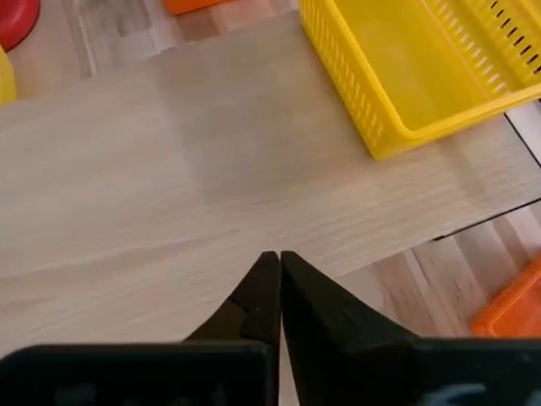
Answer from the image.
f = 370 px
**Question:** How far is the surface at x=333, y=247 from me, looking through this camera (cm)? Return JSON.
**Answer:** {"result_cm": 23.3}

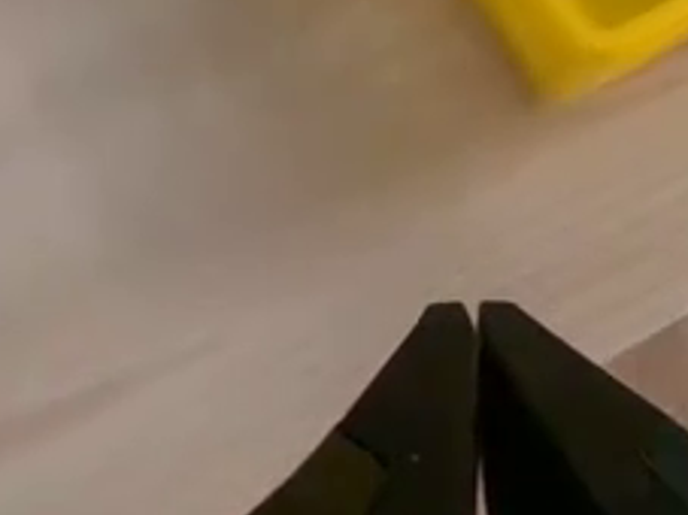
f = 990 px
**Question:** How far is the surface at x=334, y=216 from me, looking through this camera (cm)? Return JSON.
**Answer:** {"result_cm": 24.6}

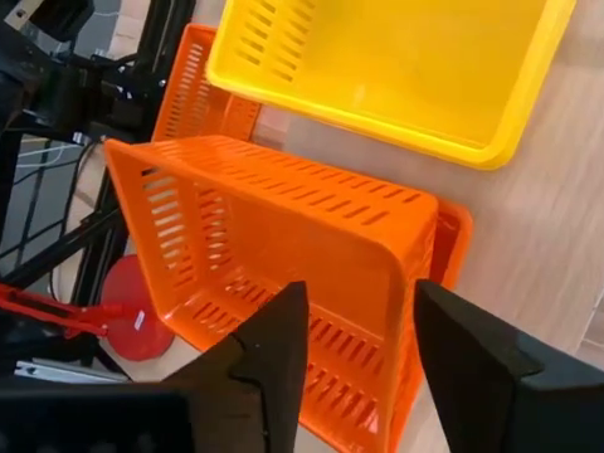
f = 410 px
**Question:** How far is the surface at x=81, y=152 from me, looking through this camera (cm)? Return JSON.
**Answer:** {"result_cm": 72.5}

